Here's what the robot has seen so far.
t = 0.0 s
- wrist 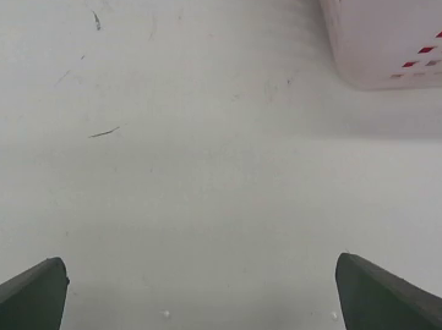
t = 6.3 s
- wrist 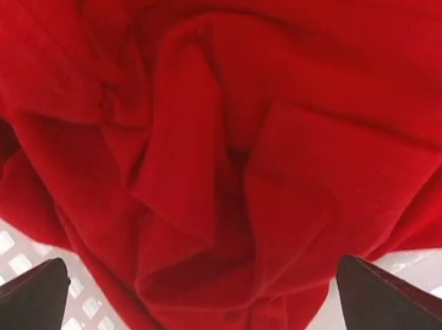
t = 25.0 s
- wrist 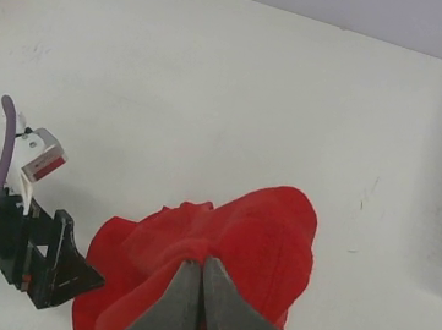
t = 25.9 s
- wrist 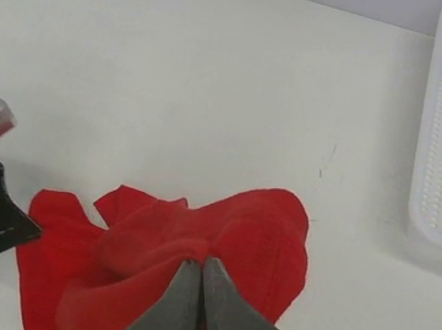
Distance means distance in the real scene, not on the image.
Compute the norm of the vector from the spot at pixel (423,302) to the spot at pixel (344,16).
roughly 0.443 m
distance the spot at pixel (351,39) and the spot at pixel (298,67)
roughly 0.100 m
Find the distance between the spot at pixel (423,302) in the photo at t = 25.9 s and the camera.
roughly 0.567 m
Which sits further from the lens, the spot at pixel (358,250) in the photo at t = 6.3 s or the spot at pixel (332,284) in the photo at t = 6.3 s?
the spot at pixel (332,284) in the photo at t = 6.3 s
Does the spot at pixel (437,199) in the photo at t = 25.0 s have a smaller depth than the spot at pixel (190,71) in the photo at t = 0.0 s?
no
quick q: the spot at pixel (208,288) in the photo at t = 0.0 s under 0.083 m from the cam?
no
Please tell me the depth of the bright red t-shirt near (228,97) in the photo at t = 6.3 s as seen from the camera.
roughly 0.143 m
